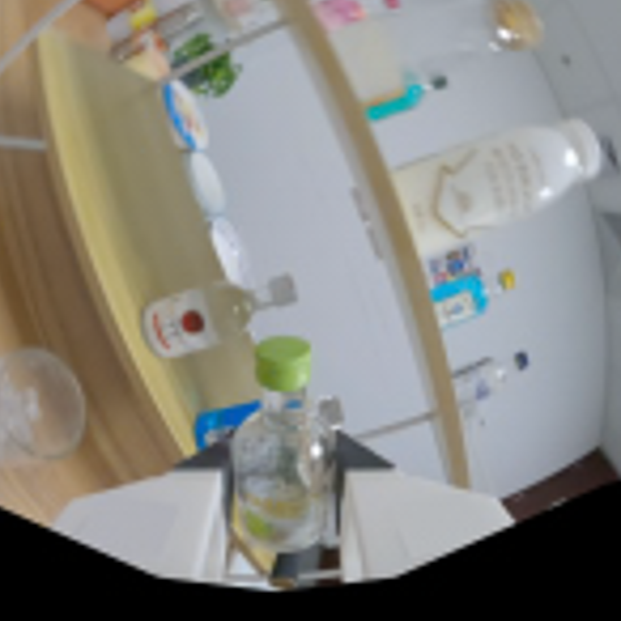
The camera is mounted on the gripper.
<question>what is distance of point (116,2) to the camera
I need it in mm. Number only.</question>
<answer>471</answer>
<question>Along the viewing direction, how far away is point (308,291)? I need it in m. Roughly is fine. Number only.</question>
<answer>2.09</answer>
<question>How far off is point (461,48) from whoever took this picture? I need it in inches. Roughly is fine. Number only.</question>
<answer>6</answer>
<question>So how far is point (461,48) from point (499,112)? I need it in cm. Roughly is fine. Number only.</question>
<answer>206</answer>
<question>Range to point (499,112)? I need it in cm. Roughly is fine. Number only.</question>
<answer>169</answer>
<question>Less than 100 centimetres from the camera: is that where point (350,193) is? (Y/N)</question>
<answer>N.</answer>
